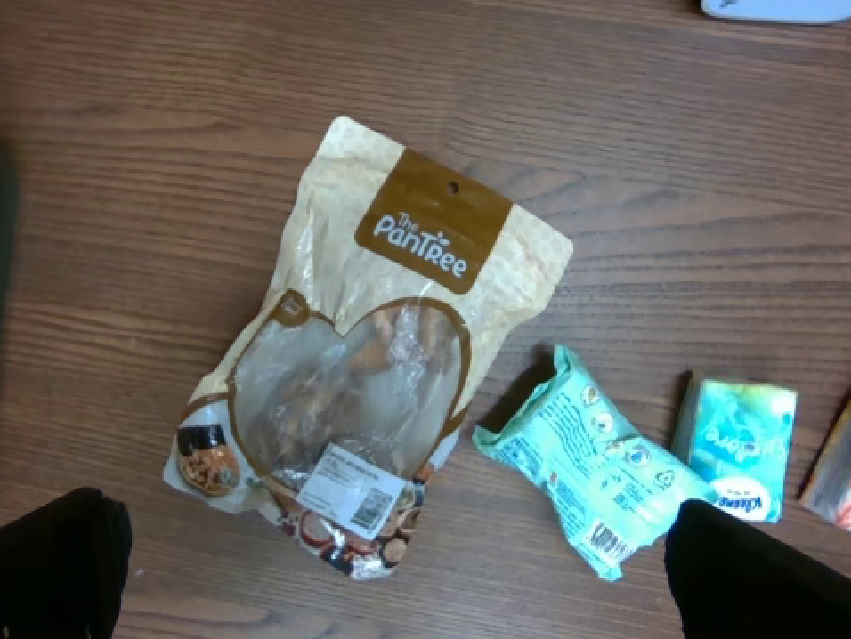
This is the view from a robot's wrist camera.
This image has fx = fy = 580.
1. Which direction in the image, down or up, should the teal packet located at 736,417 be moved toward the tan Pantree snack bag located at 419,266?
Up.
2. To place the tan Pantree snack bag located at 419,266 at the teal packet, which direction across the image would it travel, left or right?
Right.
3. Is the tan Pantree snack bag located at 419,266 less than 20 centimetres wide? Yes or no?
Yes.
